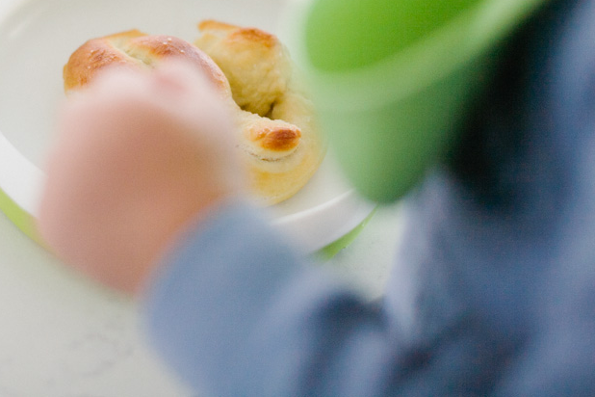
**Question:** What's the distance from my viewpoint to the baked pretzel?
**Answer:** Roughly 492 millimeters.

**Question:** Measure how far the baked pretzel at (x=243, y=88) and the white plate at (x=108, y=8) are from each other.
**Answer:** Roughly 80 millimeters.

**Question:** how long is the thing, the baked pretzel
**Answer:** Roughly 108 millimeters.

